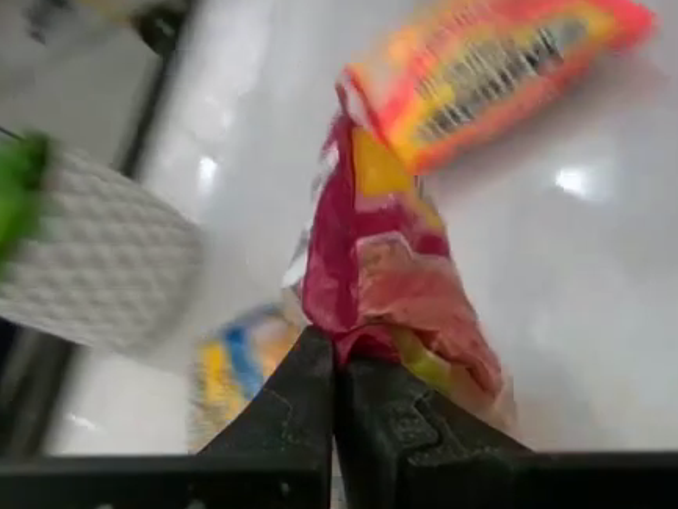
From the viewpoint of this photo, the spot at <8, 354> is 208.3cm away.
Between the spot at <483, 321> and the dark red Maruchan packet located at <382, 273>, the object deeper in the scene is the spot at <483, 321>.
The additional distance from the camera to the spot at <25, 13>, beyond the spot at <146, 314>, is 375.5cm.
